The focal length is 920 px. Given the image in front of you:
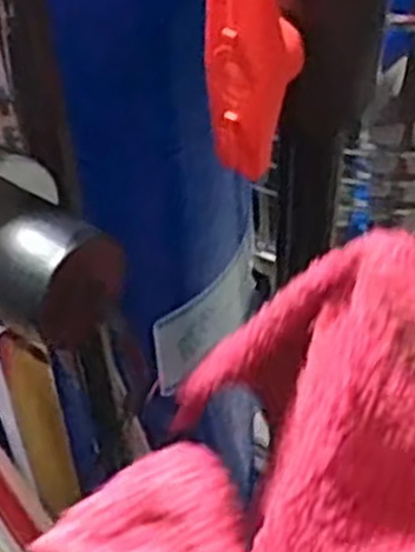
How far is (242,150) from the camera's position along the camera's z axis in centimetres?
41.4

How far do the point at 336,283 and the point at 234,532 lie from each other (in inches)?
3.37

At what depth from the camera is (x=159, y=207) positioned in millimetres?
599

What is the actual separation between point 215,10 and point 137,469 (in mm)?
198

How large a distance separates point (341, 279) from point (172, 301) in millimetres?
364

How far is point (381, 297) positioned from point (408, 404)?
31 millimetres

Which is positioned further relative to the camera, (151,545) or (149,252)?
(149,252)

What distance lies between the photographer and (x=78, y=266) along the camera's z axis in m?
0.287

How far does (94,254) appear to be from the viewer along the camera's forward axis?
28.8 cm

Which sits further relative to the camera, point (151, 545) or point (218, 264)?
point (218, 264)

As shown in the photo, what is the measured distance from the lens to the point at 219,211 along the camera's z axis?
1.976 feet

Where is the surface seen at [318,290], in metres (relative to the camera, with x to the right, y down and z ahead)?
(0.034, 0.004, 0.287)

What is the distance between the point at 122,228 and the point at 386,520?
14.15 inches

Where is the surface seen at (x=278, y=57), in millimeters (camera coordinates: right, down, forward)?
(29, -90, 381)

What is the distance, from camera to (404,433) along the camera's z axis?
0.261m

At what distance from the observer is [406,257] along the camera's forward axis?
256 millimetres

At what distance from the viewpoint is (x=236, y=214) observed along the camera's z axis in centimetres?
60.4

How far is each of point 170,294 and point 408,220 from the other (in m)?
0.828

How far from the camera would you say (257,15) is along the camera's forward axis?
0.356m

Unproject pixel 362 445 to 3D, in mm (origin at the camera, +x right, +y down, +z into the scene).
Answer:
(43, 48, 268)
